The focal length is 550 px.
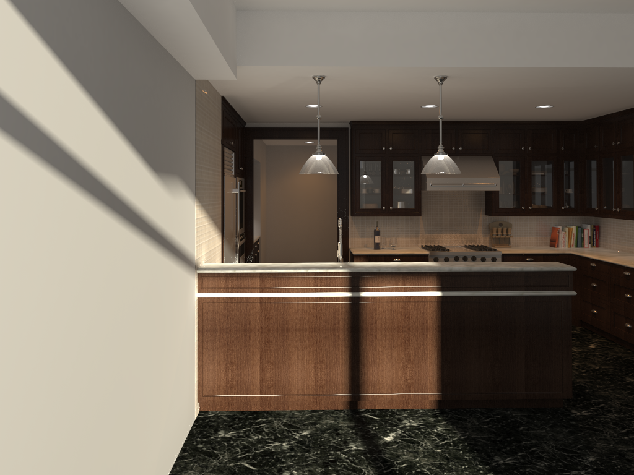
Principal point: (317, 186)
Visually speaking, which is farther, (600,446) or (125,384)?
(600,446)

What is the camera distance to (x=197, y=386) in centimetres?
406

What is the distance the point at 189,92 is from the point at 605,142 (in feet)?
17.3

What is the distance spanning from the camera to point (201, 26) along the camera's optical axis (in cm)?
272

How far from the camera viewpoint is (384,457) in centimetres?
342

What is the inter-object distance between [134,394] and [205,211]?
2.02 m

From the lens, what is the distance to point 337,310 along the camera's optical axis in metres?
4.11

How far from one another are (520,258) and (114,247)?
5724 millimetres

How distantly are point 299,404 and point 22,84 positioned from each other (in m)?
3.34

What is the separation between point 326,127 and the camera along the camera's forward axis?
24.3 ft

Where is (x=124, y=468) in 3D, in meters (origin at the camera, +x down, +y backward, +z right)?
(1.26, -2.43, -0.85)

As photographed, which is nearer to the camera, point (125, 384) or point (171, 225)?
point (125, 384)

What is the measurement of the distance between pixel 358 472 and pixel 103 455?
1656mm

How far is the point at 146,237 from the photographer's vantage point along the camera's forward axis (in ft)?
9.07

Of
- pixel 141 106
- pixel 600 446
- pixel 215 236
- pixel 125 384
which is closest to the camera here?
pixel 125 384

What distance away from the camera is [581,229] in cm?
730

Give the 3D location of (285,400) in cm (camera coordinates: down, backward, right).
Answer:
(160, -408, -24)

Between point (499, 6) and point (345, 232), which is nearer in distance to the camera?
point (499, 6)

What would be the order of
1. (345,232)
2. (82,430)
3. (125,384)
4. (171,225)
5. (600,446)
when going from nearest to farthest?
1. (82,430)
2. (125,384)
3. (171,225)
4. (600,446)
5. (345,232)

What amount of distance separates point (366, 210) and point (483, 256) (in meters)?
1.57

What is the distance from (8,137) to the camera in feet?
4.84

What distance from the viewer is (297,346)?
13.4ft

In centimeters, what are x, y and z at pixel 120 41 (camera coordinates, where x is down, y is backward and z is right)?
(-63, -238, -85)
